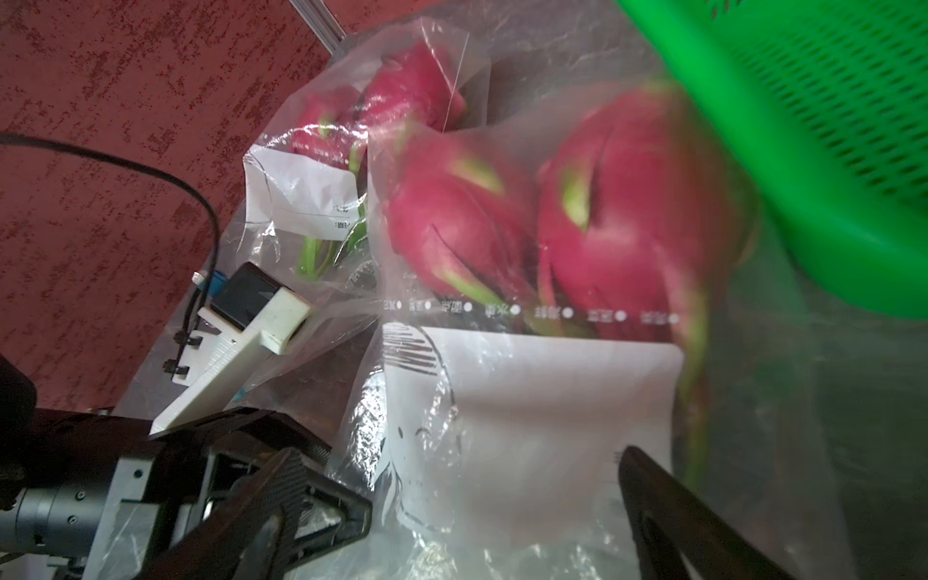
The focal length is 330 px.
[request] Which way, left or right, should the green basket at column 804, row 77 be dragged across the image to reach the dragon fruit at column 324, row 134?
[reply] Left.
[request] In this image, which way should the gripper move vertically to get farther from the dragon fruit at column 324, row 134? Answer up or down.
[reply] Down.
